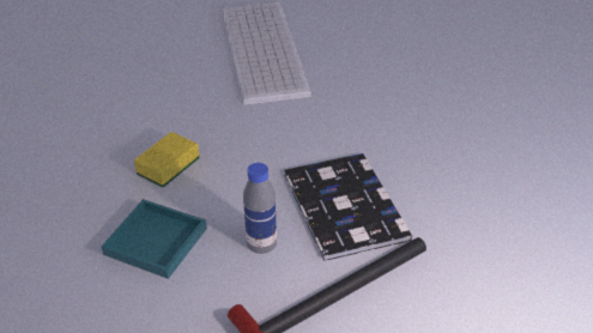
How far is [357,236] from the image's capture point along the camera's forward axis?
3.819ft

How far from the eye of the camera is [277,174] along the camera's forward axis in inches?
50.97

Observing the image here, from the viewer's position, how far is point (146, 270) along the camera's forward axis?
1124mm

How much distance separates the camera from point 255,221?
1.108 meters

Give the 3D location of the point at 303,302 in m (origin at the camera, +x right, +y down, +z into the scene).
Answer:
(0.010, 0.191, 1.048)

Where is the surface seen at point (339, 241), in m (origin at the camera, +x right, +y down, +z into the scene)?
(0.066, 0.115, 1.156)

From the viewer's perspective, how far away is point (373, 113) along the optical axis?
142.5 cm

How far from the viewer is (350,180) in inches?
49.77

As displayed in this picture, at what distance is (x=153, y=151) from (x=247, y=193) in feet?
0.902

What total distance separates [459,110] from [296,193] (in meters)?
0.386

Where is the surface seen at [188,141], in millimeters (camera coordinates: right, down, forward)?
(-187, -42, 1310)

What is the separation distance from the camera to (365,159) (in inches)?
51.34

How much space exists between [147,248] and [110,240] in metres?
0.058

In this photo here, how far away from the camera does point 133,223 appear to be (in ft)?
3.939

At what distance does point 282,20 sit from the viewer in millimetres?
1653
